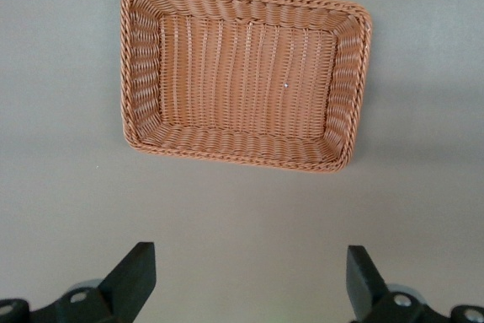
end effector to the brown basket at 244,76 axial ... 0.367 metres
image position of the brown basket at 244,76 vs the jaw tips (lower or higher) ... Higher
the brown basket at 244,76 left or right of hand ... Left
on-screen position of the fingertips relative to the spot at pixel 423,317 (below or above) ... Above
